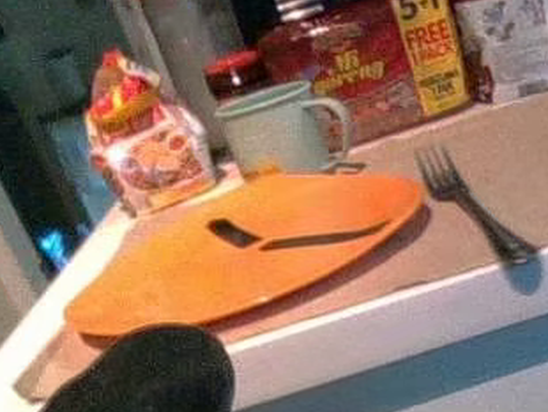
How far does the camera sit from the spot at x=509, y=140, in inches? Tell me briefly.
Seen from the camera, the spot at x=509, y=140 lies at a depth of 21.6in.
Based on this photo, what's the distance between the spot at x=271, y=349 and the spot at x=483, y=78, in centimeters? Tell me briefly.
The vector from the spot at x=271, y=349 to the spot at x=483, y=78 has a length of 42.8cm.
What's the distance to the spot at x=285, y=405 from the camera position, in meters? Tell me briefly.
The spot at x=285, y=405 lies at roughly 0.386m from the camera.
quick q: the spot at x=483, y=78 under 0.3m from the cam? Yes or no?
No.
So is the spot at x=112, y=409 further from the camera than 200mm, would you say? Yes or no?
No.
